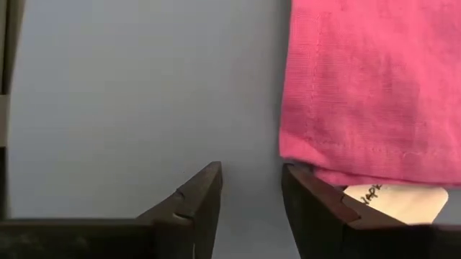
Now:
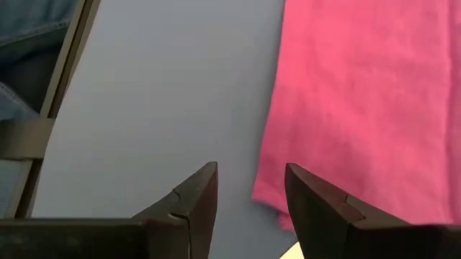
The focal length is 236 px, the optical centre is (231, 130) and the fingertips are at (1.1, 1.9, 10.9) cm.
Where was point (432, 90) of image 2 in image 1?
out of view
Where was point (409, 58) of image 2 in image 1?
out of view
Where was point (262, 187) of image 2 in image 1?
[290, 141]
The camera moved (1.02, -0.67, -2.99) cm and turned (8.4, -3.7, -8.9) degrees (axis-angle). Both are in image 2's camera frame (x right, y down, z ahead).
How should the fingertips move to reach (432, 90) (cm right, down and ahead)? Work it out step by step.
In image 1: out of view, so can't triangulate
Depth by eye ≈ 14.6 cm
Right of the camera ≈ 12.7 cm
Down from the camera ≈ -2.5 cm
Offset = (right, down, depth) - fingertips = (12.7, -2.5, 14.6) - (1.1, 1.9, 10.9) = (11.6, -4.4, 3.7) cm
Between the fingers? no
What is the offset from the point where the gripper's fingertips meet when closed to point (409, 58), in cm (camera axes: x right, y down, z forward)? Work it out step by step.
In image 1: out of view, so can't triangulate
Depth by eye ≈ 15.2 cm
Right of the camera ≈ 11.7 cm
Down from the camera ≈ -4.7 cm
Offset = (right, down, depth) - fingertips = (11.7, -4.7, 15.2) - (1.1, 1.9, 10.9) = (10.6, -6.6, 4.3) cm
Between the fingers? no
